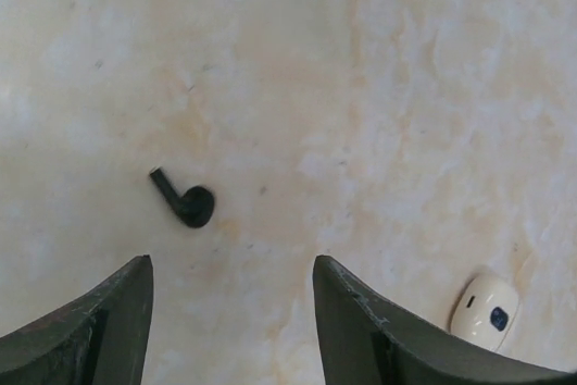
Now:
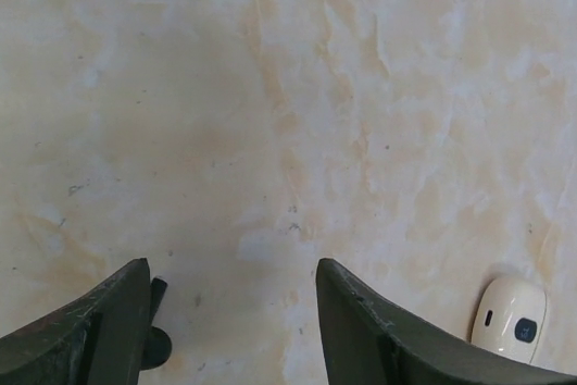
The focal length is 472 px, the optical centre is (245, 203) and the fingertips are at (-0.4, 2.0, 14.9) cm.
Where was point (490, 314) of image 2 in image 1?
[472, 299]
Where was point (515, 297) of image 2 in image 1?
[494, 293]
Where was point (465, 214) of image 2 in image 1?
[469, 211]
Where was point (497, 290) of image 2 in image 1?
[480, 284]
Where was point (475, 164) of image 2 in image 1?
[484, 174]
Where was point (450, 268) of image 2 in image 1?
[447, 252]
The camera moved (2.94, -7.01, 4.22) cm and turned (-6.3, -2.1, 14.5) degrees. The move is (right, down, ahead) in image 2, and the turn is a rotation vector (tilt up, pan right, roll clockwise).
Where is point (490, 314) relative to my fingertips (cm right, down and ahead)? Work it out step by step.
In image 1: (472, 299)
Lens distortion: small
Corrected for the turn = (472, 299) rotated by (6.3, 2.1, -14.5) degrees = (502, 186)
Disparity in y = 186 - 314 = -128 px
Pixels from centre = 186 - 203 = -17 px
Depth = (focal length · move down - pixels from centre · move ahead) / disparity = (472 · (-7.01) - (-17) · 4.22) / (-128) = (-3308.72 - (-71.74)) / (-128) = -3236.98 / (-128) = 25.3 cm
Right of the camera ≈ 13.3 cm
Down from the camera ≈ 6.0 cm
Offset = (right, down, depth) - fingertips = (13.3, 6.0, 25.3) - (-0.4, 2.0, 14.9) = (13.7, 4.0, 10.4) cm
If I closed now, would that point be between the fingertips? no
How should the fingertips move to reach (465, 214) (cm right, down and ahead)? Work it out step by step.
In image 1: (469, 211)
Lens distortion: small
Corrected for the turn = (469, 211) rotated by (6.3, 2.1, -14.5) degrees = (481, 99)
Disparity in y = 99 - 214 = -115 px
Pixels from centre = 99 - 203 = -104 px
Depth = (focal length · move down - pixels from centre · move ahead) / disparity = (472 · (-7.01) - (-104) · 4.22) / (-115) = (-3308.72 - (-438.88)) / (-115) = -2869.84 / (-115) = 25.0 cm
Right of the camera = (x - centre x) · depth / focal length = (465 - 245) · 25.0 / 472 = 11.7 cm
Down from the camera = (y - centre y) · depth / focal length = (214 - 203) · 25.0 / 472 = 0.6 cm
Offset = (right, down, depth) - fingertips = (11.7, 0.6, 25.0) - (-0.4, 2.0, 14.9) = (12.1, -1.4, 10.1) cm
If I closed now, would that point be between the fingertips? no
